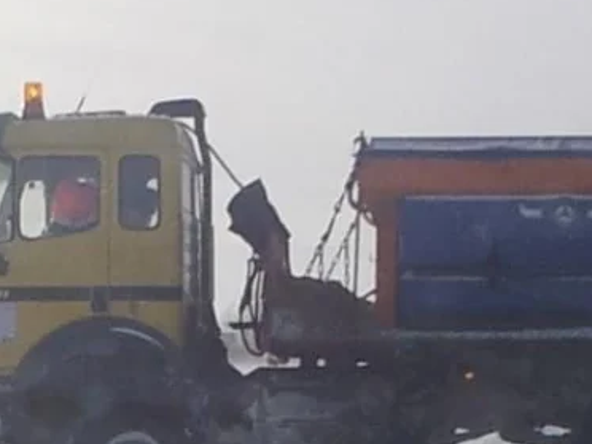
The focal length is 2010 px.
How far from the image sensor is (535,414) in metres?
18.0

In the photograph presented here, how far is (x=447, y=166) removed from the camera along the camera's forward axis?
17.6m

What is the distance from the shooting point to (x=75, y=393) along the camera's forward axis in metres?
17.7

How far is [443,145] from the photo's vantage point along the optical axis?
1773 centimetres

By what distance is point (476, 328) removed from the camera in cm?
1765

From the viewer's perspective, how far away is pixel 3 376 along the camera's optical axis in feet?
58.5

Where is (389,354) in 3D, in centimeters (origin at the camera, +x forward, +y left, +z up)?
(1783, -83, -118)

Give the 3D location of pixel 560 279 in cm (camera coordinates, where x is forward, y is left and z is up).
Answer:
(1757, -232, -50)

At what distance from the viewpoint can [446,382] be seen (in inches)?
710

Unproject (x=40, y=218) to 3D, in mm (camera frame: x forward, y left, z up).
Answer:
(17853, 2266, 27)

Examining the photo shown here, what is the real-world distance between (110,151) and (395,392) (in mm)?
3322

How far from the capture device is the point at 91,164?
17811 mm

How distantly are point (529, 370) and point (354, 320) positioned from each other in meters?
1.62

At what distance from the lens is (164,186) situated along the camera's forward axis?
58.5 ft

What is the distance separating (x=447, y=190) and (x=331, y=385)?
81.2 inches

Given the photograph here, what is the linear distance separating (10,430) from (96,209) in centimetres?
213

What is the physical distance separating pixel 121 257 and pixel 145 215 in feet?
1.39

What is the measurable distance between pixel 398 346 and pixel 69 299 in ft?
9.64
